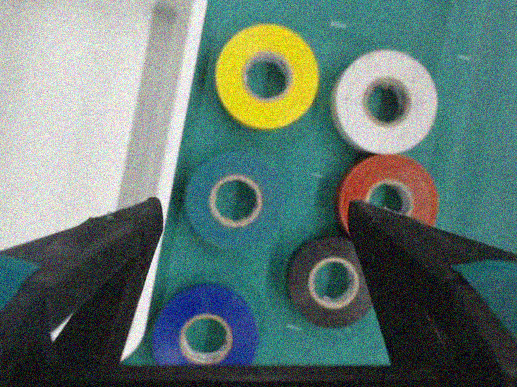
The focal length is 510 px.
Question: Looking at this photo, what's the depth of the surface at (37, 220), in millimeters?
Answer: roughly 386 millimeters

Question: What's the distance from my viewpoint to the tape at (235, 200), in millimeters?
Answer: roughly 392 millimeters

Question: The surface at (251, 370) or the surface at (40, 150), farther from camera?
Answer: the surface at (40, 150)

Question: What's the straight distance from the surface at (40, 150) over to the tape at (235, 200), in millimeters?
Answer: roughly 152 millimeters

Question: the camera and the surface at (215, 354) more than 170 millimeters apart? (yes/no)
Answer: yes

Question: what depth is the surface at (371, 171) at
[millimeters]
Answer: roughly 380 millimeters

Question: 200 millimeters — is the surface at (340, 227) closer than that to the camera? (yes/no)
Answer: no

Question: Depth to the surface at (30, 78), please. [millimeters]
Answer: roughly 384 millimeters

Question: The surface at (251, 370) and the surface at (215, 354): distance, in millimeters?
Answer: roughly 329 millimeters

